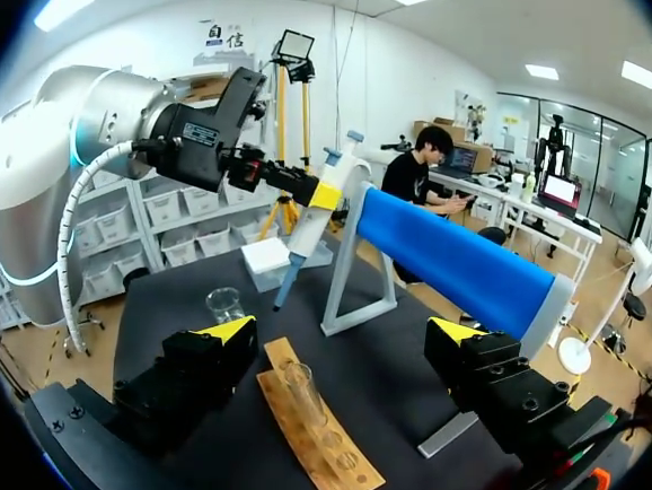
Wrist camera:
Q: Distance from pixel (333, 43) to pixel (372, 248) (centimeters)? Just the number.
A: 227.0
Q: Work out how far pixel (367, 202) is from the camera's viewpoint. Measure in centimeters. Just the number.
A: 32.4
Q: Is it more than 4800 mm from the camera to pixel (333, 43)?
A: No.
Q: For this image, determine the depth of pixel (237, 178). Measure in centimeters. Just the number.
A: 18.2
